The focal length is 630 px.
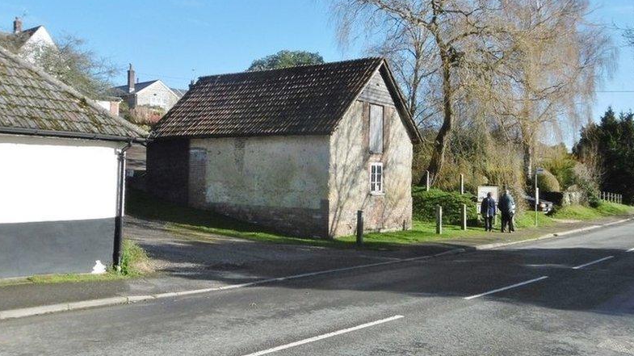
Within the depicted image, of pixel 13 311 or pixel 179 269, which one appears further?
pixel 179 269

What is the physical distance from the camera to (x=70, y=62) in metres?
38.9

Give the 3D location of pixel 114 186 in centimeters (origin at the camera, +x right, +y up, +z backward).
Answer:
(-426, -19, -1317)

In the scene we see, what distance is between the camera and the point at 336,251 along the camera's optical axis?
61.7 feet

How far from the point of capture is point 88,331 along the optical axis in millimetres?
8271

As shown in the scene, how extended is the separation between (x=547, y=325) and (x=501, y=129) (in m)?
21.9

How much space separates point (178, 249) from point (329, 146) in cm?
743

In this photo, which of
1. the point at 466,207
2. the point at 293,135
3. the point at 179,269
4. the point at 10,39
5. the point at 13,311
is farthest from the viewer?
the point at 10,39

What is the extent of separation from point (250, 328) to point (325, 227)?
13.9 m

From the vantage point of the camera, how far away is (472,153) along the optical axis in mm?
31169

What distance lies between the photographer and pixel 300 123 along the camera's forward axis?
22.9 meters

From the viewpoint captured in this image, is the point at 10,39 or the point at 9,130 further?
the point at 10,39

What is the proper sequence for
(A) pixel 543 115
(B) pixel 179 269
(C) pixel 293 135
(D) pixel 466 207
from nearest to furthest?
(B) pixel 179 269, (C) pixel 293 135, (D) pixel 466 207, (A) pixel 543 115

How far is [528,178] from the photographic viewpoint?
1513 inches

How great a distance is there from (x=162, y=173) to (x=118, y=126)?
47.2 feet

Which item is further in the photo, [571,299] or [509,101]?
[509,101]

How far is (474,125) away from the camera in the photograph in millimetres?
28999

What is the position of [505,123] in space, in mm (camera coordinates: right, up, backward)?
(8988, 2612, -29757)

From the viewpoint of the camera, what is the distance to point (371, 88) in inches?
962

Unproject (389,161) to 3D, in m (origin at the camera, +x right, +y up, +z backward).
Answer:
(3.00, 0.67, -25.88)

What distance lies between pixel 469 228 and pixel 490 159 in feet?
12.5

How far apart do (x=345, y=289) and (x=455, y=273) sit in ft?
12.0

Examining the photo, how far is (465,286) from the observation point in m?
12.2
